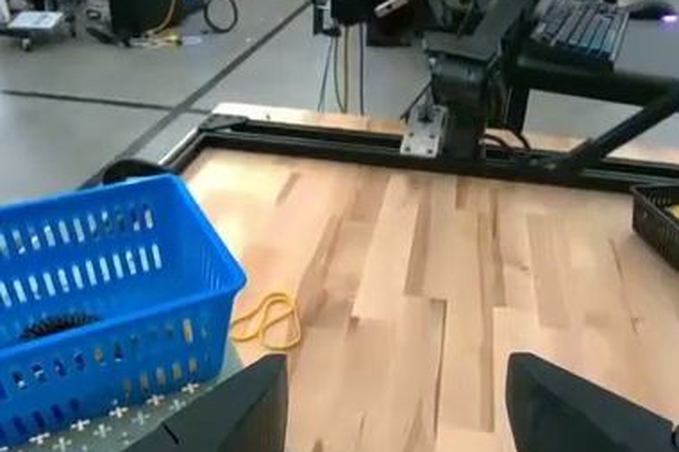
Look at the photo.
[request] What is the projected distance from the fingertips to the blue bin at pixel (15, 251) along the approach direction? A rough figure will do. Write numbers in words.
[reply] one hundred seventy-three millimetres
[request] Side of the blue bin with respect to the end effector: left or right?
[reply] left
